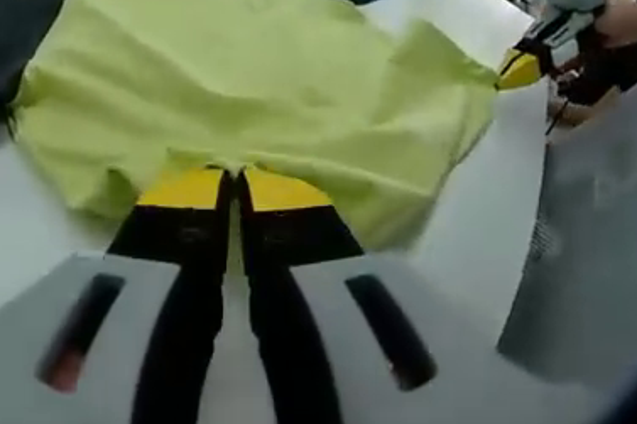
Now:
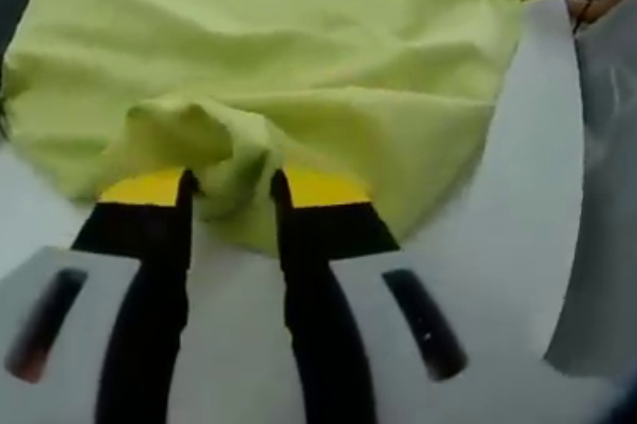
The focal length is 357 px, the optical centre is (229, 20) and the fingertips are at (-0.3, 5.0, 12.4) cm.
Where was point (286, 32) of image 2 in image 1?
[270, 101]
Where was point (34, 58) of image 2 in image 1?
[50, 77]
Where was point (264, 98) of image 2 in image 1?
[242, 155]
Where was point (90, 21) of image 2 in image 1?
[105, 57]
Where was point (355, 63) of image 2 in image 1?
[325, 138]
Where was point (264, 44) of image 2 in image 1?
[249, 108]
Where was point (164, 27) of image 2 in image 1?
[167, 77]
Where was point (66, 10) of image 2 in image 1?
[85, 42]
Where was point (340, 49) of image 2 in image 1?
[315, 124]
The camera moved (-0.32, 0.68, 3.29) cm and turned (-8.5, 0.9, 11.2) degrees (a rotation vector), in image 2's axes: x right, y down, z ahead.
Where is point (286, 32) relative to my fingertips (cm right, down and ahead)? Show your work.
Same point in image 1: (270, 101)
Lens distortion: too large to triangulate
Depth by eye ~ 19.9 cm
Right of the camera = (x - centre x) * depth / focal length = (286 - 229) * 19.9 / 357 = 3.2 cm
Down from the camera = (y - centre y) * depth / focal length = (32 - 20) * 19.9 / 357 = 0.7 cm
From the fingertips = (right, down, depth) - fingertips = (3.2, 0.7, 19.9) - (-0.3, 5.0, 12.4) = (3.5, -4.3, 7.5) cm
Would the fingertips close on that exact spot? no
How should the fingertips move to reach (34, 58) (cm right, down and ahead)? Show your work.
Same point in image 1: (50, 77)
Lens distortion: too large to triangulate
Depth by eye ~ 17.5 cm
Right of the camera ~ -10.7 cm
Down from the camera ~ 2.1 cm
From the fingertips = (right, down, depth) - fingertips = (-10.7, 2.1, 17.5) - (-0.3, 5.0, 12.4) = (-10.4, -2.9, 5.1) cm
Would the fingertips close on that exact spot? no
